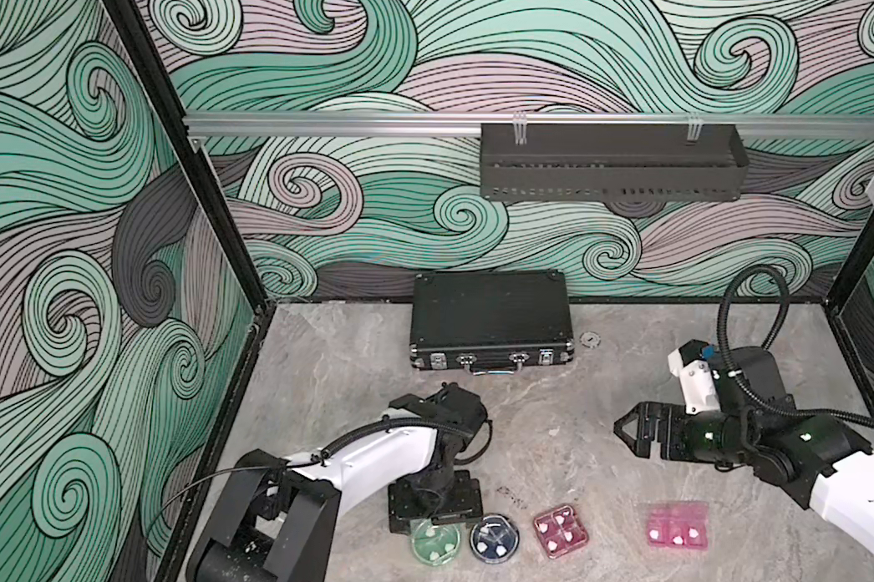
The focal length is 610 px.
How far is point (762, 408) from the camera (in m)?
0.604
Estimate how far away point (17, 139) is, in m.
0.683
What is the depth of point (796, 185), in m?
1.080
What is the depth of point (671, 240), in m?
1.182
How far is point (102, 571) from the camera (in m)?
0.821
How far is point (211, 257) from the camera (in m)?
1.104
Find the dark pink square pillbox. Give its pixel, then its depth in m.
(560, 530), 0.908 m
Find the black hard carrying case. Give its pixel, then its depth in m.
(502, 324), 1.131 m
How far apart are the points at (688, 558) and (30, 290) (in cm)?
91.7
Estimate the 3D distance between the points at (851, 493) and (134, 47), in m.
1.056
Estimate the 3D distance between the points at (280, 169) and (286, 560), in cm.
79.3
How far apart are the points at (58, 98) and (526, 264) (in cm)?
75.5
